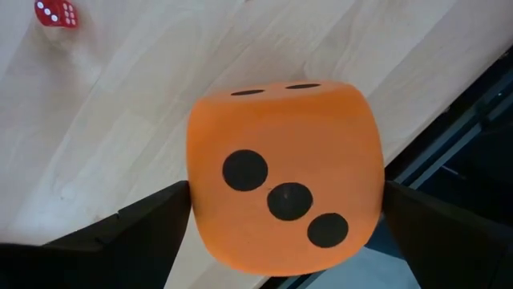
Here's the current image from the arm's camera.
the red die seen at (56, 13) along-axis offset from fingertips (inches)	2.1
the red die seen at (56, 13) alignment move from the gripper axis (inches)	left by 4.6; up by 3.0
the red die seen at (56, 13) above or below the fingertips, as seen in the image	above
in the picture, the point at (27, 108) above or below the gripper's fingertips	above
